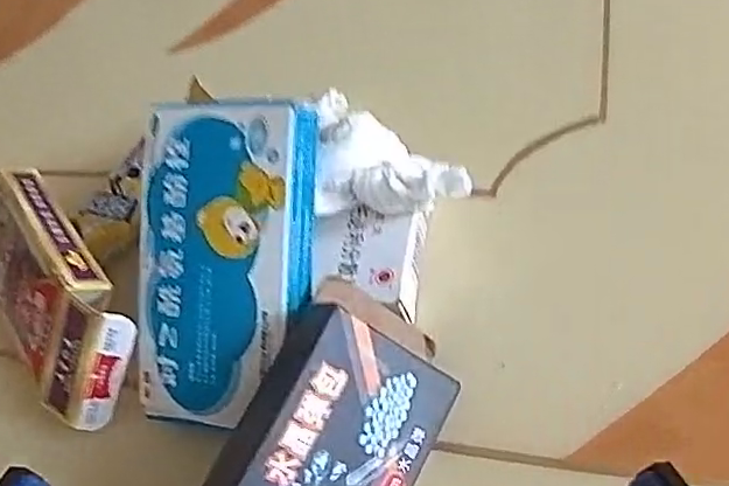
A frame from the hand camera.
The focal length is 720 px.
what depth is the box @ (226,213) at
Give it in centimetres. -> 23 centimetres.
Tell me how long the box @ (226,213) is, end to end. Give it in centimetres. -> 11 centimetres.
